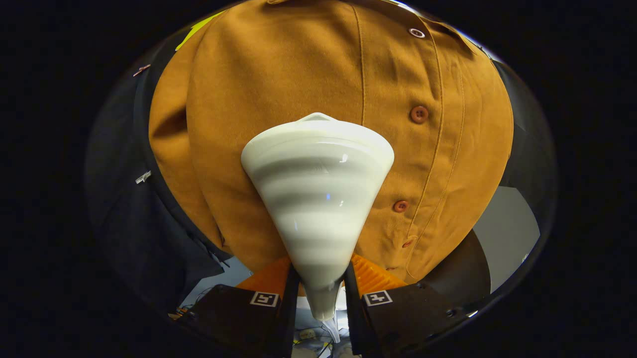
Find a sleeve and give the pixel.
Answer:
[169,134]

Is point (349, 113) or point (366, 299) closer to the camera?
point (366, 299)

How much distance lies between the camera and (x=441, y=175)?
13.2 centimetres

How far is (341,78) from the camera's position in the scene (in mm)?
82

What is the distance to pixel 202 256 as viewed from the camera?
86.0cm

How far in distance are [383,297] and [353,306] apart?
17mm

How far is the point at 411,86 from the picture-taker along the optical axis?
8.5 centimetres

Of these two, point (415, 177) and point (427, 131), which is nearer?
point (427, 131)

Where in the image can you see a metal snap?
(416,33)

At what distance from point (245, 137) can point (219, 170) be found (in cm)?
3.7

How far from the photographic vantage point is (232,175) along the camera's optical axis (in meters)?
0.110

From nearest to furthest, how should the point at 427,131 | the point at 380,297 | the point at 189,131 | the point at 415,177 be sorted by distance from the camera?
1. the point at 380,297
2. the point at 189,131
3. the point at 427,131
4. the point at 415,177

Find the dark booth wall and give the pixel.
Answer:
(124,214)

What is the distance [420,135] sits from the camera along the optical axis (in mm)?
109

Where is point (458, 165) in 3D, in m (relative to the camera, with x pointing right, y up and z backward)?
(0.145, 0.024, -0.127)

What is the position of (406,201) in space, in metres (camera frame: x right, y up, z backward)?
(0.082, -0.018, -0.143)

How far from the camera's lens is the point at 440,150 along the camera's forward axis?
11.8cm

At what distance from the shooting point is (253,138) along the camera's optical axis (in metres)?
0.095

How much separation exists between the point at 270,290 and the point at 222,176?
99 mm

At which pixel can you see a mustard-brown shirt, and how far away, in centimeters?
(278,90), 8.3 centimeters

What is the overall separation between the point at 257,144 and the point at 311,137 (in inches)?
1.37
